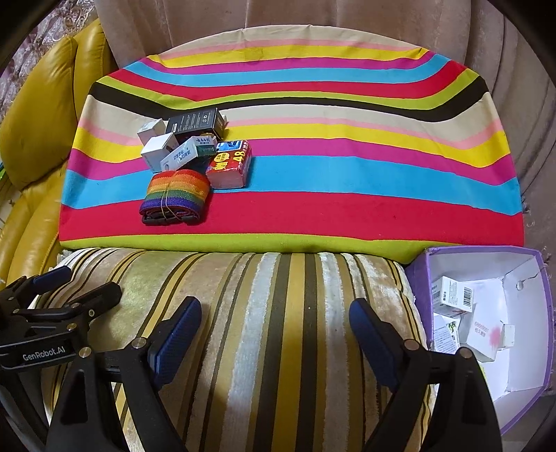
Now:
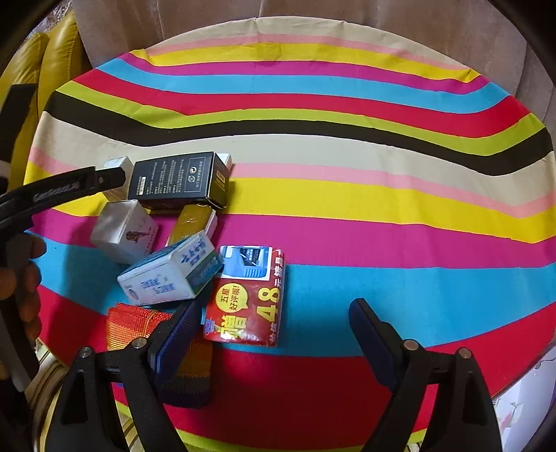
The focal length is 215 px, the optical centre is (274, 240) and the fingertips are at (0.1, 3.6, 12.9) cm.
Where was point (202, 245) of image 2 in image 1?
[209, 137]
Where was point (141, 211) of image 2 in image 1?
[174, 139]
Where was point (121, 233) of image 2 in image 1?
[163, 145]
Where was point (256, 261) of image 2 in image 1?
[235, 144]
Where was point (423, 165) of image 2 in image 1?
[359, 114]
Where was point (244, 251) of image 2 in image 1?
[229, 142]
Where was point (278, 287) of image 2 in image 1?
[244, 151]
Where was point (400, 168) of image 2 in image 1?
[337, 115]
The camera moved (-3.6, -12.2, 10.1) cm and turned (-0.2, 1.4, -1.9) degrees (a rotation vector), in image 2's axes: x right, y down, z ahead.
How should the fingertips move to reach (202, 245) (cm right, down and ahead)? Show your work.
Match in image 1: (209, 137)
Lens distortion: too large to triangulate
Depth ≈ 11.0 cm
Right of the camera ≈ -3.9 cm
Down from the camera ≈ 0.3 cm
From the fingertips = (right, down, depth) - fingertips = (-3.9, 0.3, 11.0) - (0.1, 3.6, 12.9) = (-4.0, -3.3, -1.9) cm
Between the fingers? no
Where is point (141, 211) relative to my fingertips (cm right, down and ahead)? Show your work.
Match in image 1: (174, 139)
Lens distortion: too large to triangulate
Depth ≈ 14.3 cm
Right of the camera ≈ -10.4 cm
Down from the camera ≈ -2.2 cm
From the fingertips = (right, down, depth) - fingertips = (-10.4, -2.2, 14.3) - (0.1, 3.6, 12.9) = (-10.5, -5.8, 1.4) cm
Between the fingers? no
